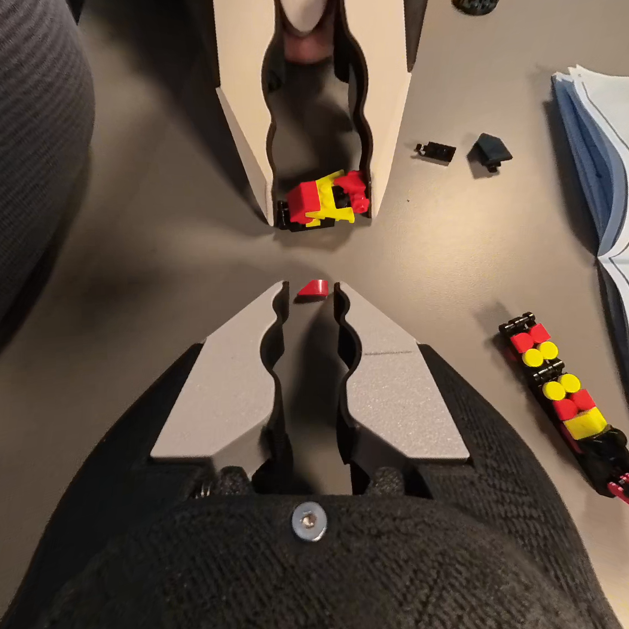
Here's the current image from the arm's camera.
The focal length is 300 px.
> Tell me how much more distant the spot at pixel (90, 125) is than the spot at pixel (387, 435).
~98 mm
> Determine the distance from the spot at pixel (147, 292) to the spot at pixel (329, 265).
~98 mm
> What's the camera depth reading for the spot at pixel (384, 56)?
~130 mm
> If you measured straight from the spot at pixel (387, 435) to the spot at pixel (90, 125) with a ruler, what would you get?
~216 mm
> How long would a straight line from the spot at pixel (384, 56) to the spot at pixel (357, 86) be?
~19 mm
